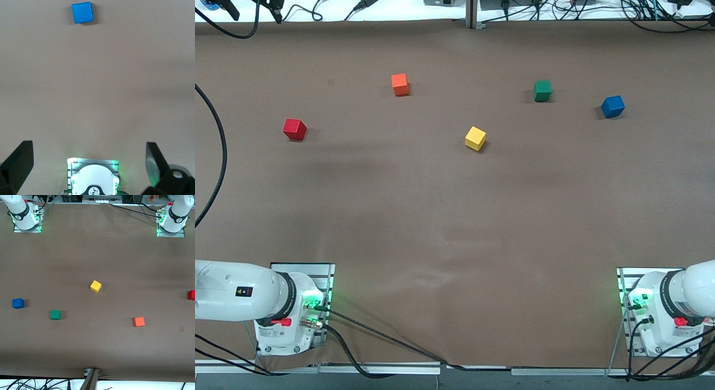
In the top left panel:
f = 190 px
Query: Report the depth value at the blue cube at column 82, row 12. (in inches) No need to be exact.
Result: I'd estimate 20 in.
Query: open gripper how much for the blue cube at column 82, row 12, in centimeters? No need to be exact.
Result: Just about 6 cm.
